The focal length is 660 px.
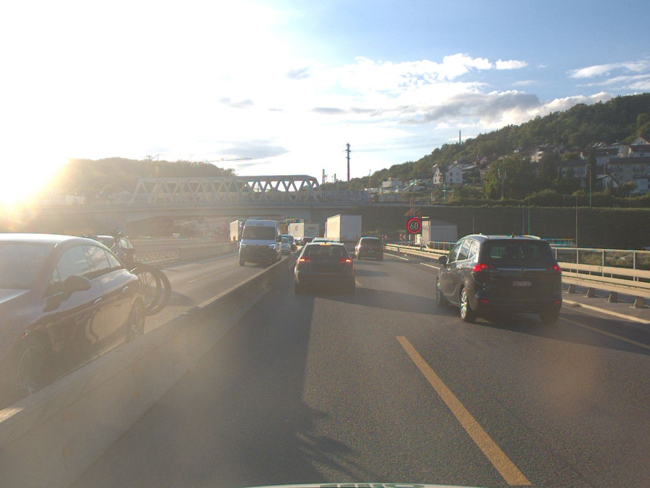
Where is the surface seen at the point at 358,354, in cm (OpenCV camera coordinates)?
(45, 142, 888)

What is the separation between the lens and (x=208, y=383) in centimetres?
699

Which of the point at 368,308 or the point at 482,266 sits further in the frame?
the point at 368,308

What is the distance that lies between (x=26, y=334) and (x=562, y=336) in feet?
27.1

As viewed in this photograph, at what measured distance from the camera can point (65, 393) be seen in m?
3.96

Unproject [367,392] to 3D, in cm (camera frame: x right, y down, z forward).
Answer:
(42, 142, 658)

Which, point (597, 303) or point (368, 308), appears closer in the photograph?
point (368, 308)

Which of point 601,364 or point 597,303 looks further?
point 597,303

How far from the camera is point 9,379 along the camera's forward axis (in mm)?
5424

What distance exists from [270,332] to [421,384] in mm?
4289

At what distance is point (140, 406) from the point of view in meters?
5.50

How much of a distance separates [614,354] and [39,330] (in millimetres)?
7318

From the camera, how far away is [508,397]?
6533mm

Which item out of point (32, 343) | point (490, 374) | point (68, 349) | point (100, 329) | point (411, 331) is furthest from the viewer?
point (411, 331)

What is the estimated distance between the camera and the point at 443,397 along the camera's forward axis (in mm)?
6438

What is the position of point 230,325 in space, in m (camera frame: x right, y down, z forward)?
(-1.53, 1.27, 10.76)

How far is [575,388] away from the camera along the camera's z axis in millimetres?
6948

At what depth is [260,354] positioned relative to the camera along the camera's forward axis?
885 centimetres

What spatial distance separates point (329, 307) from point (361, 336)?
4472 millimetres

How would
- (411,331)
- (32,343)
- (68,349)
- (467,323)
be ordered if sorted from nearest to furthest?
(32,343) → (68,349) → (411,331) → (467,323)

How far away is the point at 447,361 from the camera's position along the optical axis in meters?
8.42

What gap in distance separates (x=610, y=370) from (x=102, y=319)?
5.92m

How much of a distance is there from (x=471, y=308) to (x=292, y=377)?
19.3 feet
